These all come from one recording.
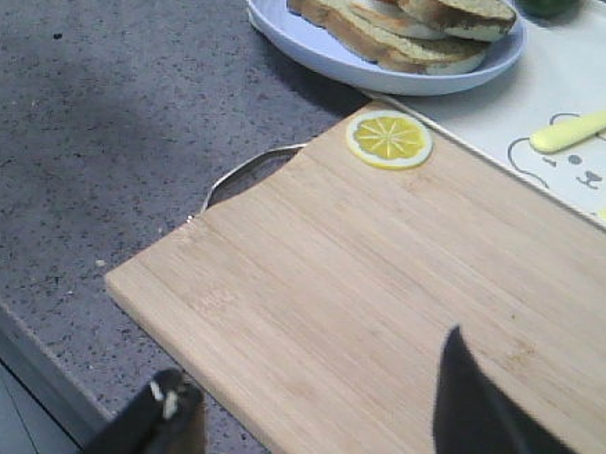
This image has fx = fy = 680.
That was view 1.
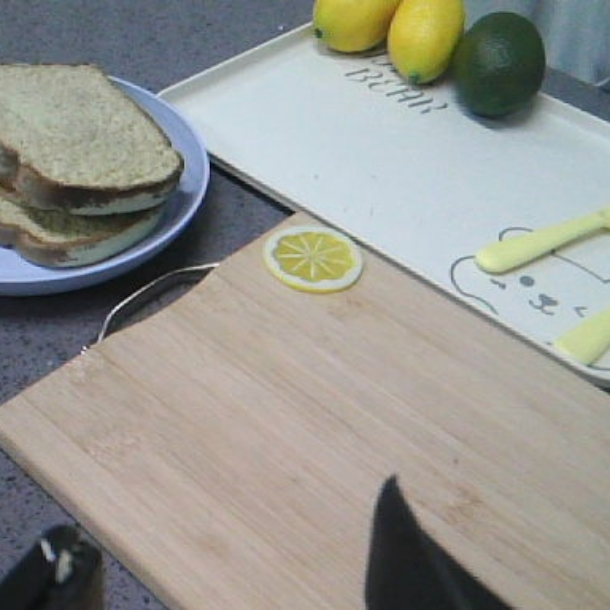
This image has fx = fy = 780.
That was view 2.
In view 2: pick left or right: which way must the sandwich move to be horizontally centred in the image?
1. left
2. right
2
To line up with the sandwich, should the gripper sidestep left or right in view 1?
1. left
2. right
2
